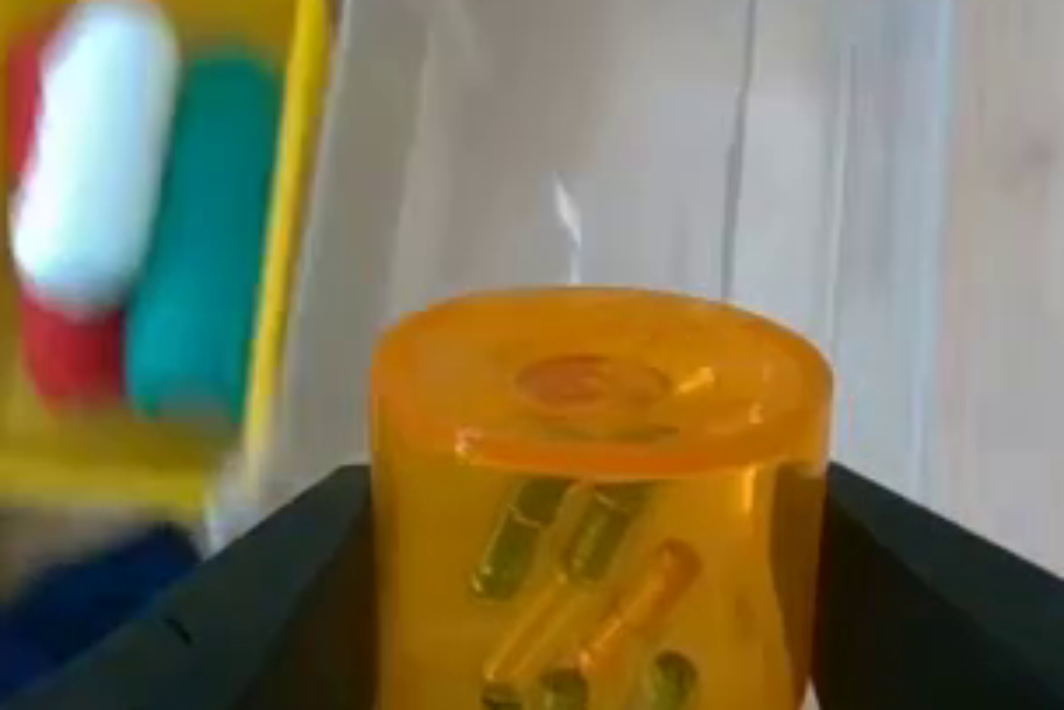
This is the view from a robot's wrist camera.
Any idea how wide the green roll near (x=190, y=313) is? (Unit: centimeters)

2.7 cm

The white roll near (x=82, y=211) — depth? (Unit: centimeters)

26.8 cm

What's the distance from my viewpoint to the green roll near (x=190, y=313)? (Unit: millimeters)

272 mm

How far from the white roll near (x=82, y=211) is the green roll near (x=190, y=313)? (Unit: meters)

0.035 m

